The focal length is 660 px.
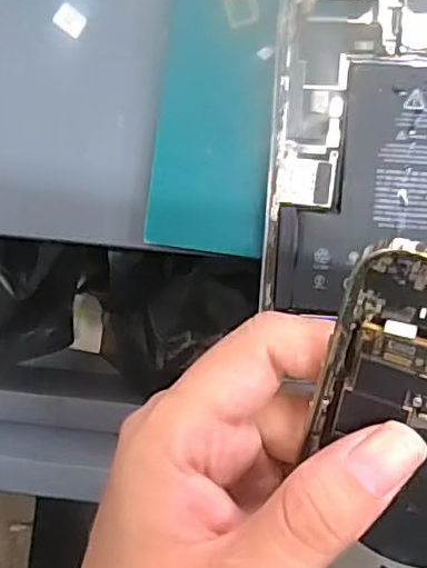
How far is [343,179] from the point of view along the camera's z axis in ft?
0.763

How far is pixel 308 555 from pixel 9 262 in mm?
207

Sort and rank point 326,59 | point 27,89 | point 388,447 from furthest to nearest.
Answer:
1. point 27,89
2. point 326,59
3. point 388,447

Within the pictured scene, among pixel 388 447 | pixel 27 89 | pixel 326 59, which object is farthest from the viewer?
pixel 27 89

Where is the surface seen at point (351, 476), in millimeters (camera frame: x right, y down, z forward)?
(36, 50, 171)

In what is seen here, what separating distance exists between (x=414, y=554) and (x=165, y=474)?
8.6 cm

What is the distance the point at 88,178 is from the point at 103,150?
0.042 feet

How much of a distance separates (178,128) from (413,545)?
0.164 m

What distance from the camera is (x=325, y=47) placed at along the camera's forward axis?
0.767 feet

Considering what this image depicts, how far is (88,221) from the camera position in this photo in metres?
0.268

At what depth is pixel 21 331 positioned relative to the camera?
34.4 cm

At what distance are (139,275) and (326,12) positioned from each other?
0.566 feet

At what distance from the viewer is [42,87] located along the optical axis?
26.6cm

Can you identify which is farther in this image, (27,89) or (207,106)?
(27,89)

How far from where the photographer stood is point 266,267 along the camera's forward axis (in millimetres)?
237

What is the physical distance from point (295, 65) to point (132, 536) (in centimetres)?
16.6

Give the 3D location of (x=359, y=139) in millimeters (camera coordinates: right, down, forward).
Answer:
(52, -51, 230)

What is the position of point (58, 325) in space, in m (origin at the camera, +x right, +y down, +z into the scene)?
(-0.083, 0.022, 0.356)

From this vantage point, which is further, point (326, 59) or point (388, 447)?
point (326, 59)

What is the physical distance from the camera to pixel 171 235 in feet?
0.811

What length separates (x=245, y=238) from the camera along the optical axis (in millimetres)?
241

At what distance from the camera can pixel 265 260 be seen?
237mm
